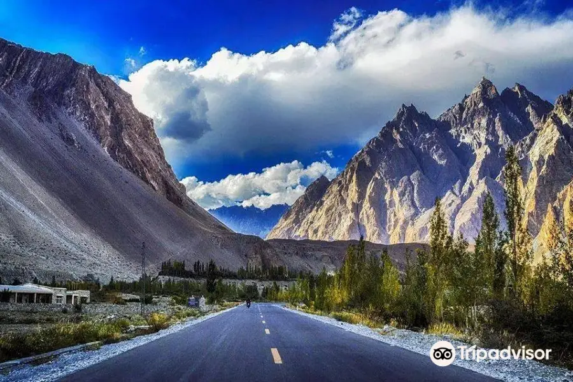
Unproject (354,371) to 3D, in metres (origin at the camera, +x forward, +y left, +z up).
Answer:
(9.48, -1.39, -3.68)

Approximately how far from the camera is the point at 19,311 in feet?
159

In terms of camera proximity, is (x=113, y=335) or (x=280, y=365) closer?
(x=280, y=365)

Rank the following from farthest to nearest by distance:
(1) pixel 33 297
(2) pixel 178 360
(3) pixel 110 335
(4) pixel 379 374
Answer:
(1) pixel 33 297
(3) pixel 110 335
(2) pixel 178 360
(4) pixel 379 374

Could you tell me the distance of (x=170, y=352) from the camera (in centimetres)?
1284

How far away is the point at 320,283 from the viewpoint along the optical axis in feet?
199

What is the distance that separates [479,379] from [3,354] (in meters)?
13.1

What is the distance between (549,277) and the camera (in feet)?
59.5

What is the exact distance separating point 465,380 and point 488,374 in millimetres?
1226

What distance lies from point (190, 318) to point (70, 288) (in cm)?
5205

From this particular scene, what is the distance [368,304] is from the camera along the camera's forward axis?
128ft

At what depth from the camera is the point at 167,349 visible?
44.4ft

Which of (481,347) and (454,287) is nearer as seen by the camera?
(481,347)

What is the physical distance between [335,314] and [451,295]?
14202 millimetres

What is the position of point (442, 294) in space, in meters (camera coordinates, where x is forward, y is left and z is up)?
(24.38, -8.19, -5.42)

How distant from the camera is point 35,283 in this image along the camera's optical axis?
7731 cm

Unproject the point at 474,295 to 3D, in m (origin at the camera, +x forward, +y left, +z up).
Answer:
(21.06, -8.52, -4.74)

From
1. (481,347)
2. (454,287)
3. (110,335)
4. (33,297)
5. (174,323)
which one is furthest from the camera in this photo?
(33,297)

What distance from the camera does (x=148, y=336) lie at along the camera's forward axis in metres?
20.1

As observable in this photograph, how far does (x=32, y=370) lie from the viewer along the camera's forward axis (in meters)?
11.1

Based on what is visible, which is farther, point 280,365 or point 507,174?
point 507,174

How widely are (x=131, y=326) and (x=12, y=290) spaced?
40.8 meters

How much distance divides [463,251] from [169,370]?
68.7 feet
